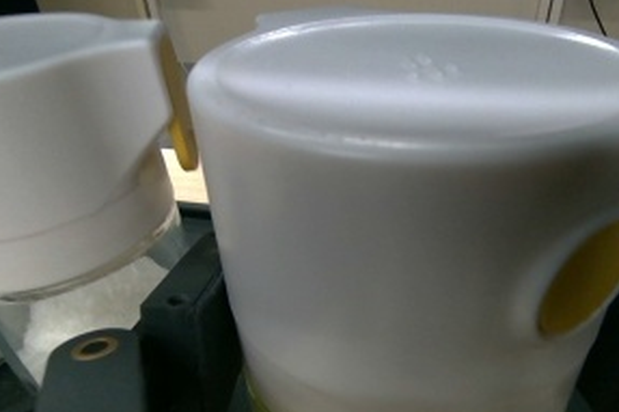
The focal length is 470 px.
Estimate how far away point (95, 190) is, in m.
0.105
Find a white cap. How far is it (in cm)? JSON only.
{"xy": [35, 190], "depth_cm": 9.7}
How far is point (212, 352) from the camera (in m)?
0.070
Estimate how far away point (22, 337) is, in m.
0.111
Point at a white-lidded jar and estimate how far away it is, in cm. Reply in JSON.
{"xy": [432, 145], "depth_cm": 3.4}
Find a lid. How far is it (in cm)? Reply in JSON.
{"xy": [365, 83], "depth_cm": 4.6}
